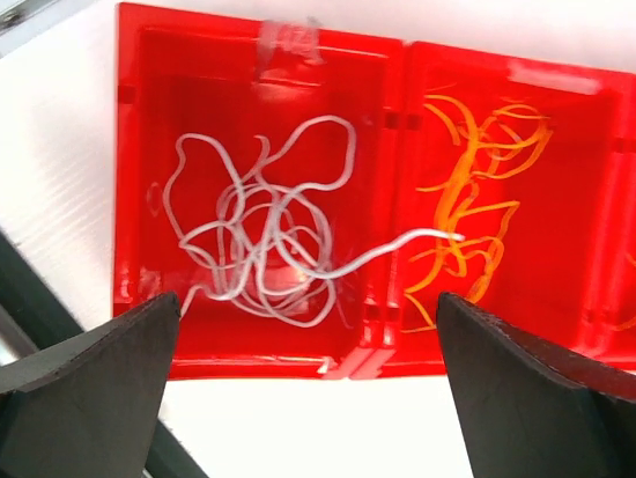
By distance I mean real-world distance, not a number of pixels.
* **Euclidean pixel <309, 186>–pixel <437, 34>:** 4.8 in
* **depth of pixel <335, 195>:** 10.5 in
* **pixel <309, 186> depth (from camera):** 10.4 in
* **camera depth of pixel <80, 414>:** 3.3 in
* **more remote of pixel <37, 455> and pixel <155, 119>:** pixel <155, 119>
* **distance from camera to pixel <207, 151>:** 10.1 in
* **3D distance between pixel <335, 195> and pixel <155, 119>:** 4.3 in
